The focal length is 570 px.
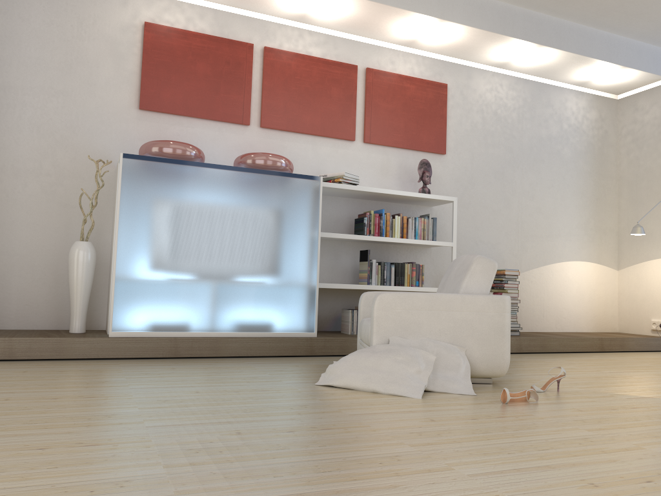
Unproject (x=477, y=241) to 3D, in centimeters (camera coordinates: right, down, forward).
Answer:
(167, -7, 647)

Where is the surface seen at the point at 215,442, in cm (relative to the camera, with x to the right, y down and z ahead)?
(-42, 72, 211)

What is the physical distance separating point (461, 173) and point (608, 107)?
253 cm

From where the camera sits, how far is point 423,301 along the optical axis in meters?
3.61

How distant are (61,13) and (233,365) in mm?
3349

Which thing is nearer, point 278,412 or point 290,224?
point 278,412

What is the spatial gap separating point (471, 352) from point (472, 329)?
0.15 meters

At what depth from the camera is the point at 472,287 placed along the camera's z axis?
3.78 m

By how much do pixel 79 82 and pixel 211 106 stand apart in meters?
1.12

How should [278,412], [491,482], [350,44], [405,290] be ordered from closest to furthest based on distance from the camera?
[491,482], [278,412], [405,290], [350,44]

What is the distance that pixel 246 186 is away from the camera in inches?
187

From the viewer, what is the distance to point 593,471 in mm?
1916

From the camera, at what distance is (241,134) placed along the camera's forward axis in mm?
5447

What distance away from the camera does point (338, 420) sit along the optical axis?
253 cm

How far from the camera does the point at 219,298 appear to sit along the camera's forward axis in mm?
4603

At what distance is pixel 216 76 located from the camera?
5.35 m

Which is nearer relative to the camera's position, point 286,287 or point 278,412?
point 278,412

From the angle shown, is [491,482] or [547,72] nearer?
[491,482]

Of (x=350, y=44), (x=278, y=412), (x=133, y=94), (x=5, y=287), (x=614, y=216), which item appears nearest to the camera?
(x=278, y=412)

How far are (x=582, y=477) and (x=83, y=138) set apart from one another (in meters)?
4.55

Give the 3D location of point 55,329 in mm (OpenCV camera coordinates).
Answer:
(-2276, 670, 4732)

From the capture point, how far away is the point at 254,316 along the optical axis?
15.4 ft

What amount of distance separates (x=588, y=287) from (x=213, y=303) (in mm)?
4841
